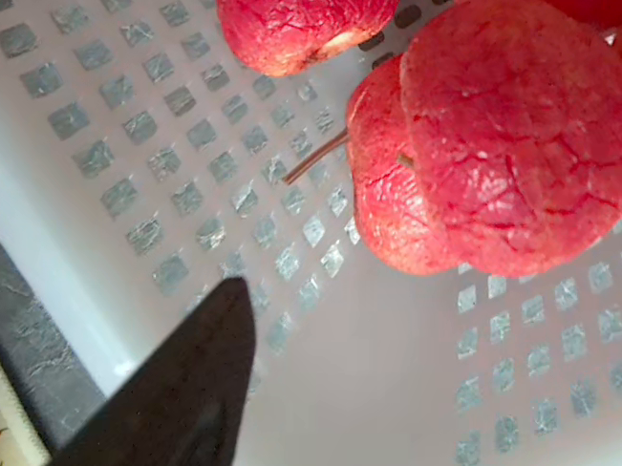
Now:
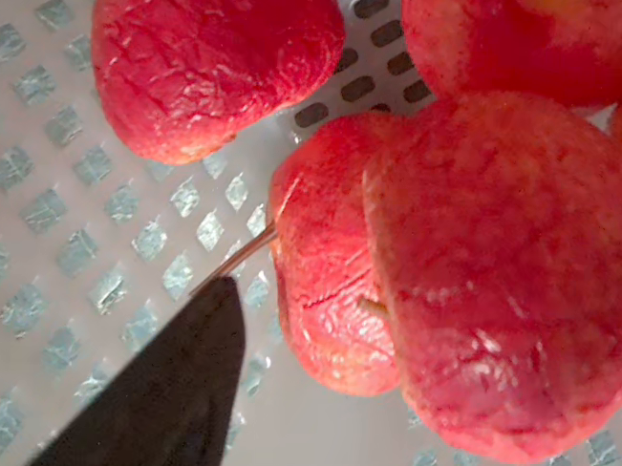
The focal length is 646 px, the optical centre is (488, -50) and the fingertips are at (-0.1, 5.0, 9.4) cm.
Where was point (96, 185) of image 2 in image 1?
[217, 91]
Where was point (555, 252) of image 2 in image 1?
[526, 87]
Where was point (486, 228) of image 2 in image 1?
[474, 69]
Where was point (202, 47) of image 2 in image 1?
out of view
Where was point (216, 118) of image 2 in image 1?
[299, 30]
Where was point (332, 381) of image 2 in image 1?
[390, 254]
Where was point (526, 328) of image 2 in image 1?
[502, 137]
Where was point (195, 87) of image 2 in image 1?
[284, 3]
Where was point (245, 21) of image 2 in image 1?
out of view
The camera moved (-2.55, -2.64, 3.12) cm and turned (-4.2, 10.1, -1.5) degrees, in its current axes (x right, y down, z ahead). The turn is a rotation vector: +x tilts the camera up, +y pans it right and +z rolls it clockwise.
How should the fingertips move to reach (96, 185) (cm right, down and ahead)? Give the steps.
Same point in image 1: (217, 91)
Lens distortion: small
Corrected for the turn = (217, 91) rotated by (4.2, -10.1, 1.5) degrees = (72, 44)
Parallax in y = 44 - 185 = -141 px
Pixels from centre = 44 - (-50) = 94 px
Depth = (focal length × move down - pixels from centre × move ahead) / parallax = (646 × (-2.64) - 94 × 3.12) / (-141) = (-1705.44 - 293.28) / (-141) = -1998.72 / (-141) = 14.2 cm
Right of the camera ≈ -8.6 cm
Down from the camera ≈ 4.9 cm
From the fingertips = (right, down, depth) - fingertips = (-8.6, 4.9, 14.2) - (-0.1, 5.0, 9.4) = (-8.5, -0.1, 4.8) cm
Between the fingers? no
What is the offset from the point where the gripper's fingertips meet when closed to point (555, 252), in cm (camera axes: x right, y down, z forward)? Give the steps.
Same point in image 1: (526, 87)
Lens distortion: small
Corrected for the turn = (526, 87) rotated by (4.2, -10.1, 1.5) degrees = (409, 38)
Parallax in y = 38 - 252 = -214 px
Pixels from centre = 38 - (-50) = 88 px
Depth = (focal length × move down - pixels from centre × move ahead) / parallax = (646 × (-2.64) - 88 × 3.12) / (-214) = (-1705.44 - 274.56) / (-214) = -1980 / (-214) = 9.3 cm
Right of the camera ≈ 1.0 cm
Down from the camera ≈ 4.1 cm
From the fingertips = (right, down, depth) - fingertips = (1.0, 4.1, 9.3) - (-0.1, 5.0, 9.4) = (1.1, -0.9, -0.1) cm
Between the fingers? yes
